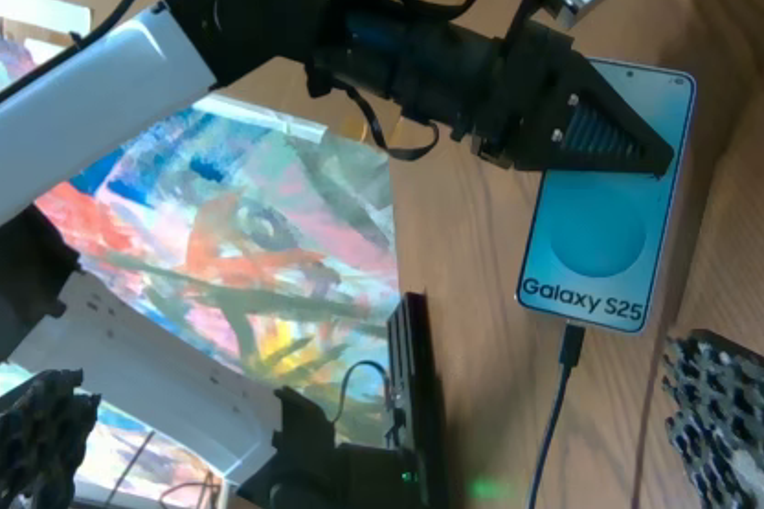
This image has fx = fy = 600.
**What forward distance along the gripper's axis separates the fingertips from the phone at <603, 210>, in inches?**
Around 8.4 in.

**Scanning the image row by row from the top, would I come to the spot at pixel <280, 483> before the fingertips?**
No.

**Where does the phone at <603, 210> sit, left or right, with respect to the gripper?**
Right.

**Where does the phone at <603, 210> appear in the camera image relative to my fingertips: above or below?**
Above.

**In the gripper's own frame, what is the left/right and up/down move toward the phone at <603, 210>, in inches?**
Right: 5.2 in and down: 3.0 in.

